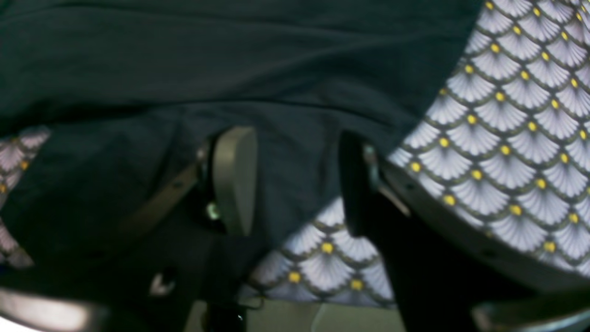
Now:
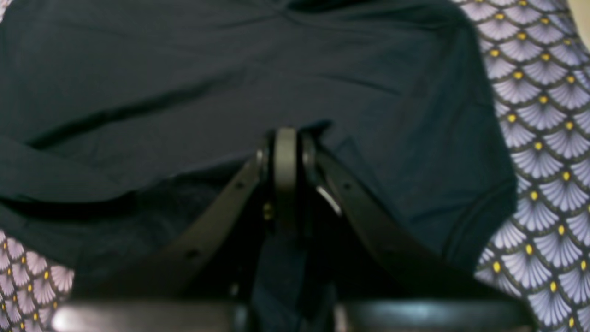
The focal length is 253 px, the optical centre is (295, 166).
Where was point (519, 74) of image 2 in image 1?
out of view
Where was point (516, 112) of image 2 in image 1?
out of view
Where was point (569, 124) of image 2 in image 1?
out of view
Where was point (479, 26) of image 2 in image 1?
out of view
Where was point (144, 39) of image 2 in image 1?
out of view
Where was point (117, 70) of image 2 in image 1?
out of view
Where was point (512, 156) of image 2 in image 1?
out of view
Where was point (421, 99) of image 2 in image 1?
out of view
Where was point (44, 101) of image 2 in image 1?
out of view
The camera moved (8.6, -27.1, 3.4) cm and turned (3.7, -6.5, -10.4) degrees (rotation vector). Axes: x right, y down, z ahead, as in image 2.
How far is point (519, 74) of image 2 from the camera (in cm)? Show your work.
In image 1: out of view, so can't triangulate
Depth by eye ~ 21.7 cm
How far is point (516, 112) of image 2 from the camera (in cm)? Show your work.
In image 1: out of view, so can't triangulate
Depth by eye ~ 20.9 cm
